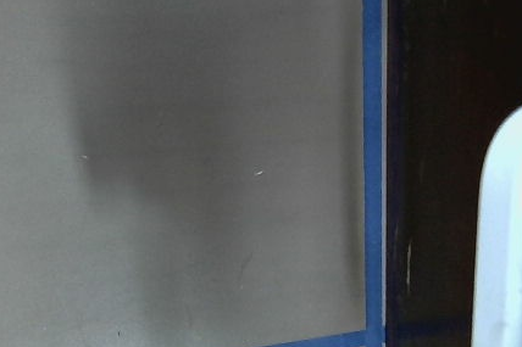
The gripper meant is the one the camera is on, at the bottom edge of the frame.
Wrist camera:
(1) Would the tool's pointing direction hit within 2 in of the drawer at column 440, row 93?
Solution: no
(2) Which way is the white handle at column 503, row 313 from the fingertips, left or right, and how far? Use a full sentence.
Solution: To be in line with the white handle at column 503, row 313, the fingertips should slide 4 cm to the right.
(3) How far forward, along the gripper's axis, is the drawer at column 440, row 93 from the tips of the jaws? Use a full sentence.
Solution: Moving straight along its axis, the tool tip reaches the level of the drawer at column 440, row 93 after 10 cm.
